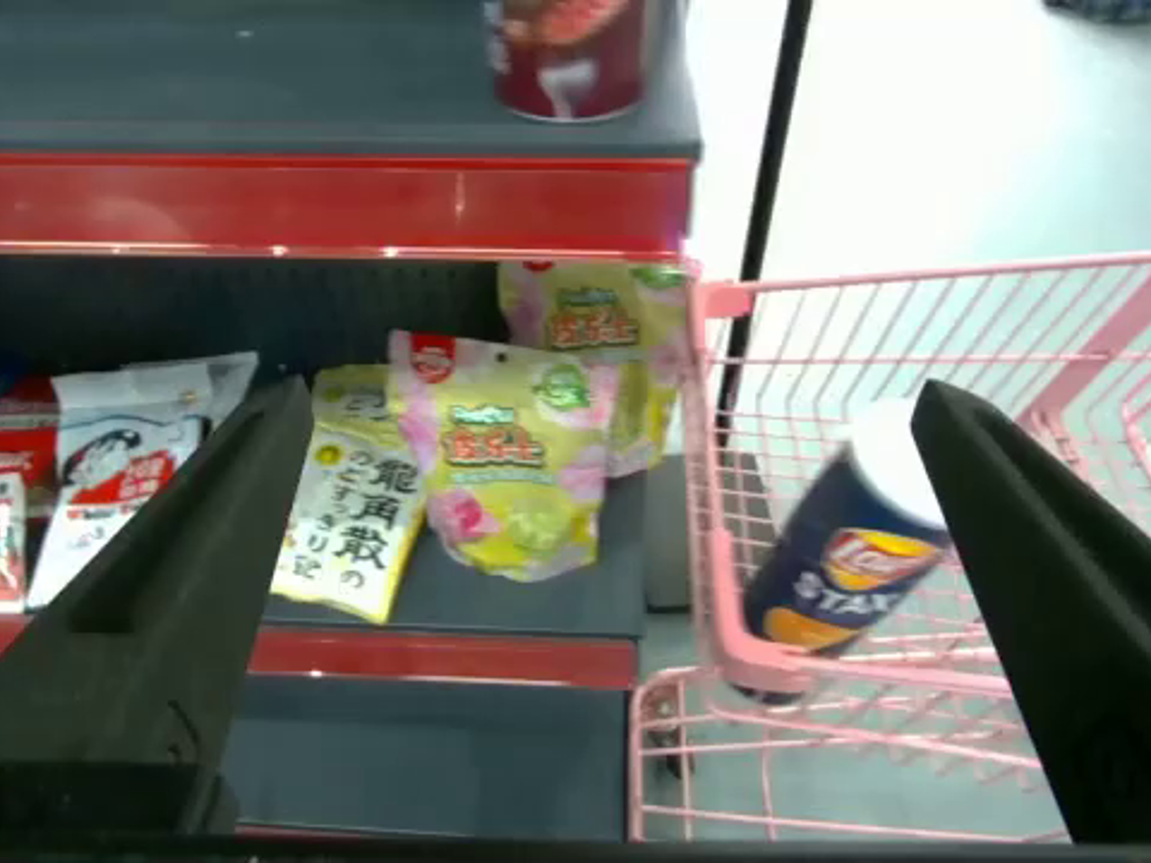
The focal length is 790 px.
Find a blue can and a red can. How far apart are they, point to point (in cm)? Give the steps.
Blue can: pixel (864, 540), depth ≈ 35.5 cm
Red can: pixel (569, 46), depth ≈ 29.9 cm
Offset across the image ≈ 23.8 cm
Depth offset = 35.5 - 29.9 = 5.6 cm
Straight-line distance = √(offset across the image² + depth offset²) = √(23.8² + 5.6²) = 24.4 cm
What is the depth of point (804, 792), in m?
1.039
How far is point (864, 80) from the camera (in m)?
2.384
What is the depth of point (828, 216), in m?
1.953
